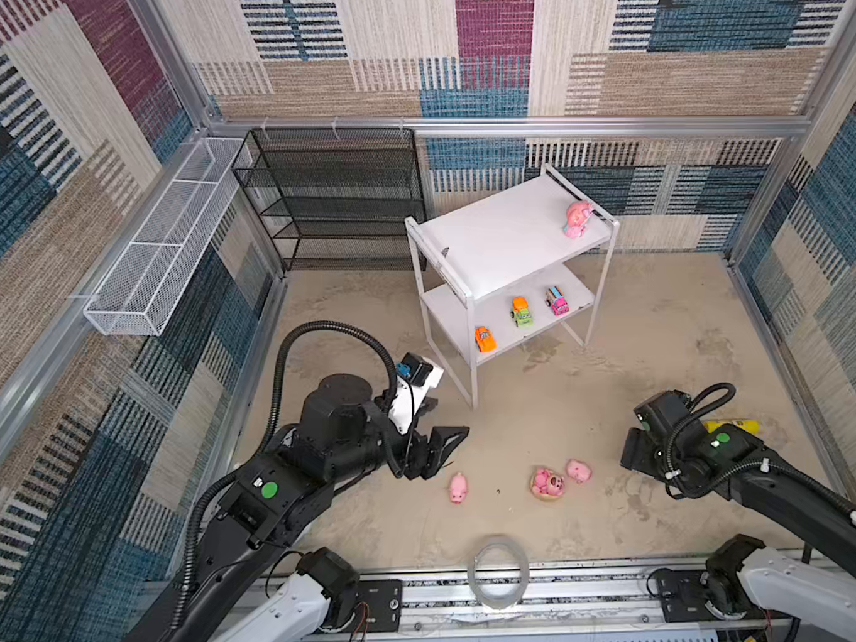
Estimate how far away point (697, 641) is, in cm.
71.9
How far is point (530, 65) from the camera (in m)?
0.89
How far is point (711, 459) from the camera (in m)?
0.58
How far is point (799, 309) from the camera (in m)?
1.03
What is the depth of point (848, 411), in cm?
89.2
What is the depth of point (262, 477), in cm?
47.2
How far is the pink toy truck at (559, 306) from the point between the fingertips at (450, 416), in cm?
32.9
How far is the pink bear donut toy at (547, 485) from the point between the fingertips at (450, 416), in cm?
27.4
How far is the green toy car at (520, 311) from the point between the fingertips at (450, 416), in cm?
27.6
